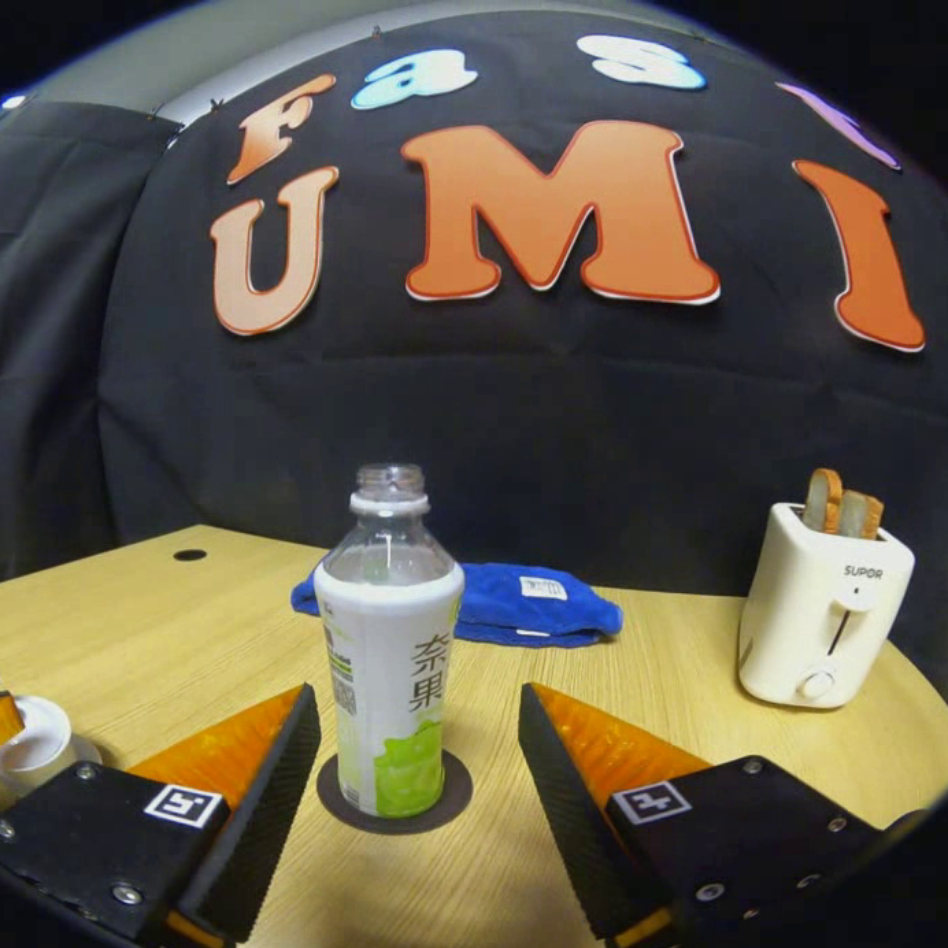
### Work out the camera-relative left/right, up/down and forward/back move that takes the bottle at 388,580 to the spot where the dark round coaster at 455,796 is. (Unit: inches) Count right and down and forward as positive. Return JSON.
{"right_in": 1.3, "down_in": 6.4, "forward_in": 2.2}

### Is the width of the bottle at 388,580 smaller than 4 inches? Return JSON.
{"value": true}

